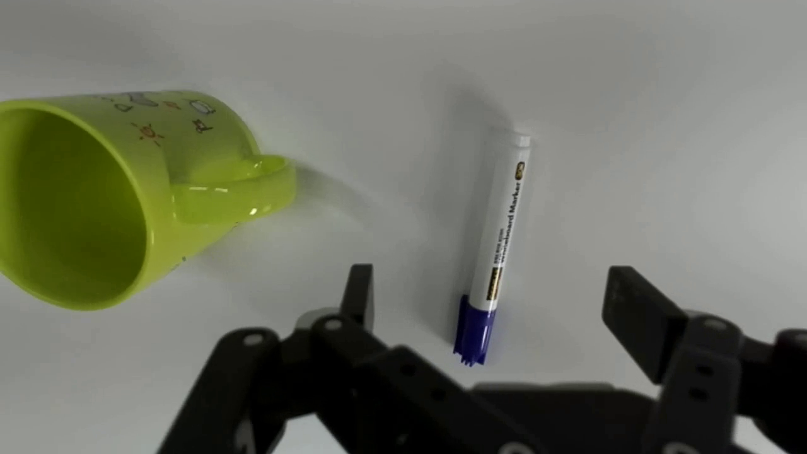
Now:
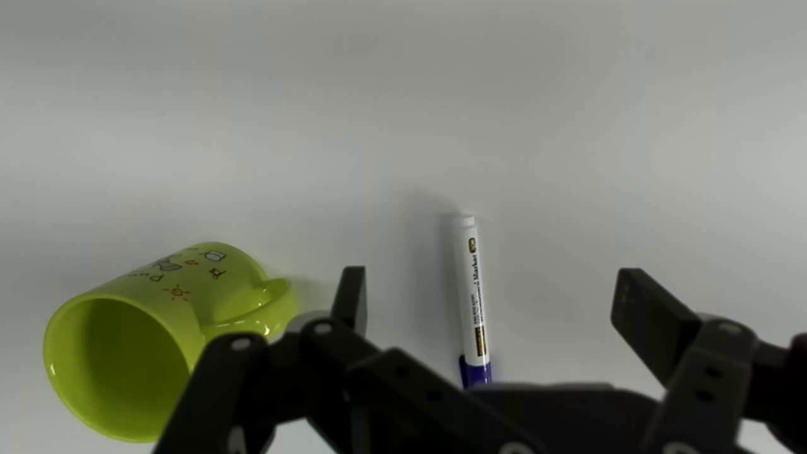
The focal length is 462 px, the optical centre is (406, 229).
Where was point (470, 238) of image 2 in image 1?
[519, 162]
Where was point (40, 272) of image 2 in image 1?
out of view
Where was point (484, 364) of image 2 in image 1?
[489, 310]
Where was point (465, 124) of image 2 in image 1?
[556, 15]
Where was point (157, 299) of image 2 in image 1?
[120, 132]
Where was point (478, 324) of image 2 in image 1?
[497, 264]
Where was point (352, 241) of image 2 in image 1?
[374, 131]
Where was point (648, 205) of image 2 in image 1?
[739, 172]
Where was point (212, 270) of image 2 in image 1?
[196, 121]
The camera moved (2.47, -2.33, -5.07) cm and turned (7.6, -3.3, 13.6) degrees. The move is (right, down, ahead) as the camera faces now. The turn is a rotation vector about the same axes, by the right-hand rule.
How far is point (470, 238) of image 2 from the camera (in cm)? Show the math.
Same point in image 1: (519, 162)
Lens distortion: small
Corrected for the turn = (519, 162) rotated by (-7.6, 3.3, -13.6) degrees = (534, 195)
Shift in x = 534 - 470 = 64 px
Pixels from centre = 534 - 406 = 128 px
Depth = (focal length · move right - pixels from centre · move ahead) / shift = (462 · 2.47 - 128 · (-5.07)) / 64 = (1141.14 - (-648.96)) / 64 = 1790.1 / 64 = 28.0 cm
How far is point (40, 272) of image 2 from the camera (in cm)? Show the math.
Same point in image 1: out of view, so can't triangulate
Depth ≈ 35.0 cm
